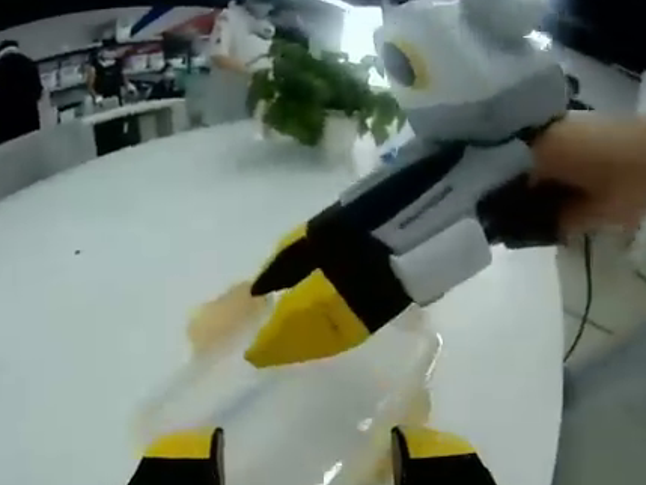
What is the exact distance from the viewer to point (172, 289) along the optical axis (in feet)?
1.011

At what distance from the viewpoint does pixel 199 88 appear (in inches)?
69.50

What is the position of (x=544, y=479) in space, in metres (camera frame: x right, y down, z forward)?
(0.172, 0.169, 0.144)

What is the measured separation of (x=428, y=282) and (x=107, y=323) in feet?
0.975

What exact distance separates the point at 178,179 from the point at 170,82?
438.3cm

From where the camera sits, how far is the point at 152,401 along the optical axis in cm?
19.3

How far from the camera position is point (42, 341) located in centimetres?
21.6

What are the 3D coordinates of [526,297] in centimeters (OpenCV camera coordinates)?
(26.1, 6.2, 34.4)

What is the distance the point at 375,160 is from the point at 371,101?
174 millimetres

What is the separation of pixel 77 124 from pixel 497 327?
1.165 metres

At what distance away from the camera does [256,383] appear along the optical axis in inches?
8.76

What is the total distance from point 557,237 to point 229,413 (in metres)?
0.230

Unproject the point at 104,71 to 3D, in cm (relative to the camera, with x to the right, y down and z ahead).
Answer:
(-265.2, -225.1, 286.7)

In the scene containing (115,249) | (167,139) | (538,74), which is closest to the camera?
(538,74)

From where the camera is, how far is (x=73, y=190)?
57.6cm

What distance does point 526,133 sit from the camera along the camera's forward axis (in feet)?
0.330

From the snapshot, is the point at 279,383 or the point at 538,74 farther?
the point at 279,383

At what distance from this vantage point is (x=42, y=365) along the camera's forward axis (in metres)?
0.193

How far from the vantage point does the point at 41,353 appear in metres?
0.203

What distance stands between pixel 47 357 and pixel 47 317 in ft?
0.216

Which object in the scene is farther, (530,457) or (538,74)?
(530,457)

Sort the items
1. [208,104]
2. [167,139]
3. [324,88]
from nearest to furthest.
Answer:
[324,88] → [167,139] → [208,104]
